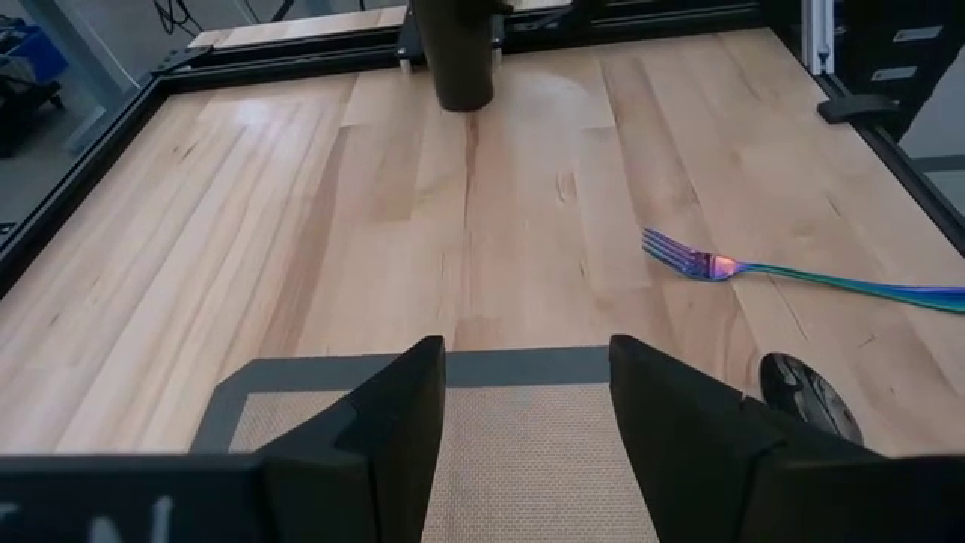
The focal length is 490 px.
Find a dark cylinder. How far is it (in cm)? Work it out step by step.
Position in the image: (454, 24)
Endpoints: (426, 56), (490, 54)
Apparent size = sqrt((490 - 426)**2 + (56 - 54)**2) = 64 px
True size ~ 6.1 cm
Distance = focal length * true size / apparent size = 490 * 6.1 / 64 = 46.7 cm
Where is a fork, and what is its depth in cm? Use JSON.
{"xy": [704, 266], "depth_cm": 33.6}
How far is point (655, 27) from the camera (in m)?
0.56
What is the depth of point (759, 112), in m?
0.45
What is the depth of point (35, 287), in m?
0.41
